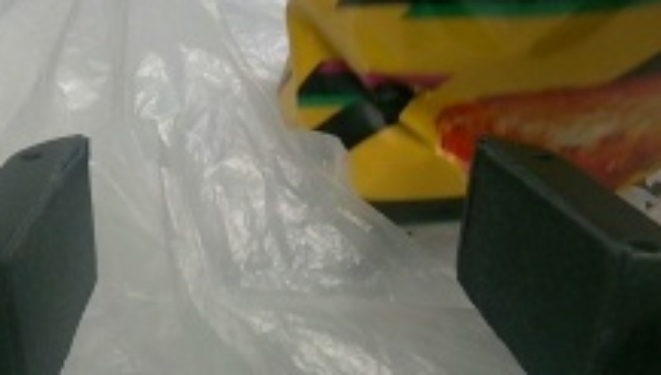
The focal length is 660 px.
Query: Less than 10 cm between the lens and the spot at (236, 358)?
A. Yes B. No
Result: B
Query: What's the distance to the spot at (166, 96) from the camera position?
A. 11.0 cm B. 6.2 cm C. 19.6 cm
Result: C
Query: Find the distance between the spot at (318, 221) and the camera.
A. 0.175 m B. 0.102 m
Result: A
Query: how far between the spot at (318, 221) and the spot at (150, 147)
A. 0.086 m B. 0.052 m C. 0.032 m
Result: B
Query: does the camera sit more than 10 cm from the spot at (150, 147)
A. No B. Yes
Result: B
